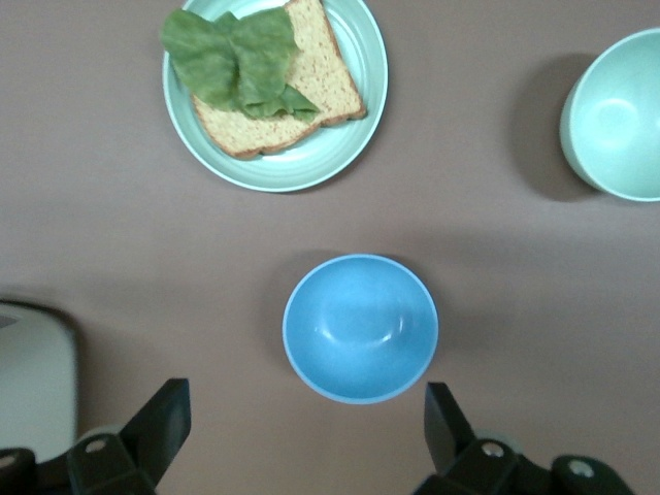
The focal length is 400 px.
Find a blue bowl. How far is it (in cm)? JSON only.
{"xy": [361, 325], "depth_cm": 39.6}
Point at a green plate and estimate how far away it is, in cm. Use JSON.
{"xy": [324, 154], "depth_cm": 37.7}
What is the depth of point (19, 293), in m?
0.41
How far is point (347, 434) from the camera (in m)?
0.42
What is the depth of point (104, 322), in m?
0.41
